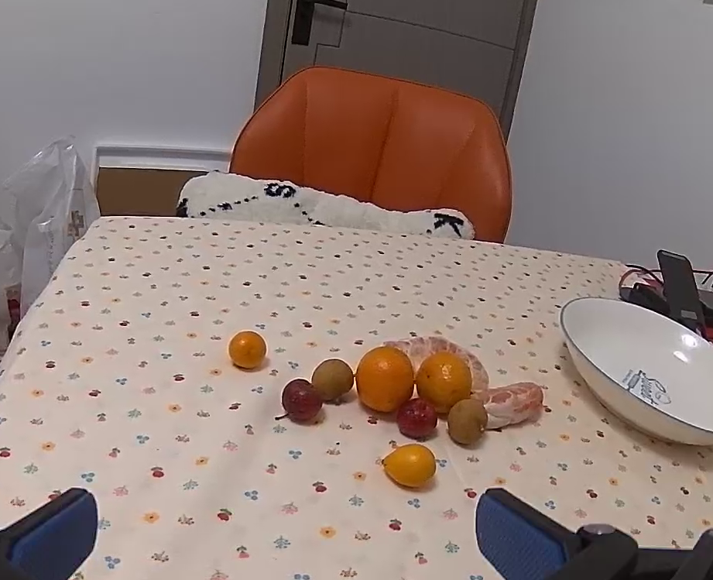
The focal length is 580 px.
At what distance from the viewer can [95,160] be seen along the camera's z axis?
5.472 feet

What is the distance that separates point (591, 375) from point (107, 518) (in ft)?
1.16

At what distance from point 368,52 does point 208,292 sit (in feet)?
4.99

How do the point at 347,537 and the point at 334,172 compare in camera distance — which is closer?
the point at 347,537

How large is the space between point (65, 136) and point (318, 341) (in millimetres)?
1584

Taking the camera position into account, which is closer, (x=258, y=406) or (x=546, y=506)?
(x=546, y=506)

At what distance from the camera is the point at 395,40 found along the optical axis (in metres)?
1.78

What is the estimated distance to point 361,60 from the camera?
5.850ft

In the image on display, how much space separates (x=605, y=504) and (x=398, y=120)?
81.6cm

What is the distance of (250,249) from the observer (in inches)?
22.83

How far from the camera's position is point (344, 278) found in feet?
1.83

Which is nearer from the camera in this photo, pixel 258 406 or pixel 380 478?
pixel 380 478

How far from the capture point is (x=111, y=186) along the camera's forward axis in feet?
5.49

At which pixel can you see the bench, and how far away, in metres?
(220, 560), 0.245 metres

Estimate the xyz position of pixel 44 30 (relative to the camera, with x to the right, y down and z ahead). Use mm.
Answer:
(-926, -837, 1465)

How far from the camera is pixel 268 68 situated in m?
1.72

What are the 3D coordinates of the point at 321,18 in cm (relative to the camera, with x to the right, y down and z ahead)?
(-9.0, -86.4, 168.9)

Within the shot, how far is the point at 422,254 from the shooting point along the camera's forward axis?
65.4cm
